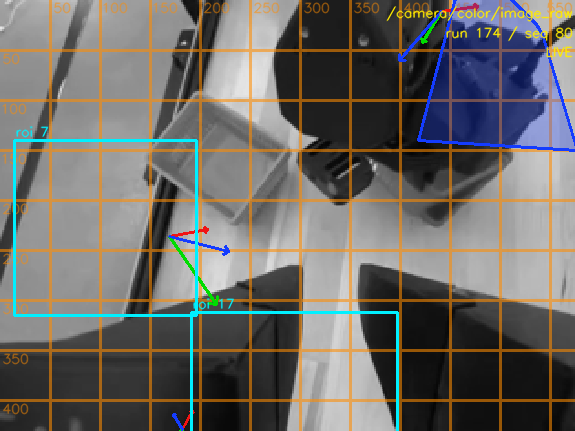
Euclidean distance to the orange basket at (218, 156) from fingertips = 17.7 inches
